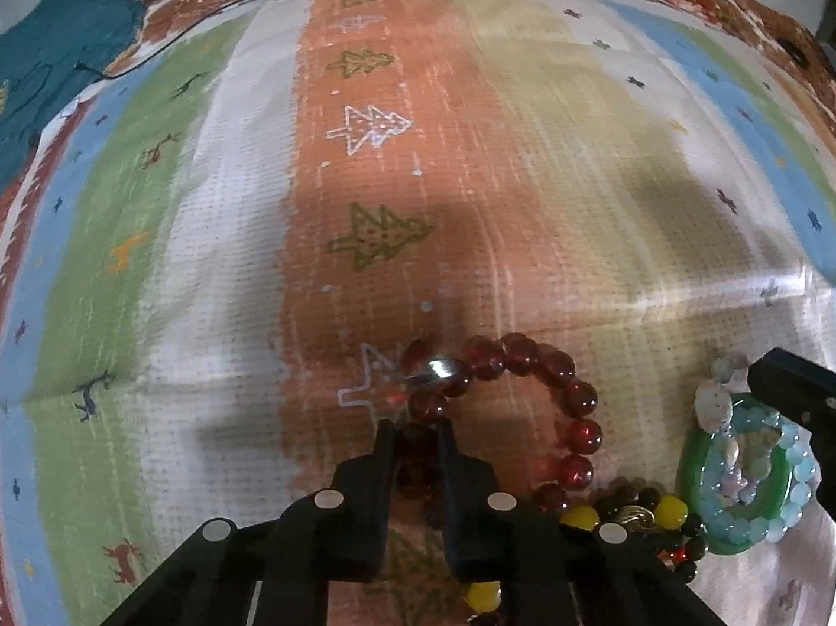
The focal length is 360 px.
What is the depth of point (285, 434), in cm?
11.6
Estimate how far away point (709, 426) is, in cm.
10.6
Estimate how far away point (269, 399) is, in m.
0.119
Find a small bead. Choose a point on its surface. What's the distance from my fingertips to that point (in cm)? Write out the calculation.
Where the fingertips would meet: pixel (413, 439), depth ~ 13.1 cm
Small bead: pixel (520, 348), depth ~ 12.0 cm
Forward = object depth - fingertip depth = 12.0 - 13.1 = -1.1 cm
Right of the fingertips ~ 3.6 cm
Down from the fingertips ~ -3.4 cm
Distance = sqrt(forward**2 + right**2 + down**2) = sqrt((-1.1)**2 + 3.6**2 + (-3.4)**2) = 5.1 cm
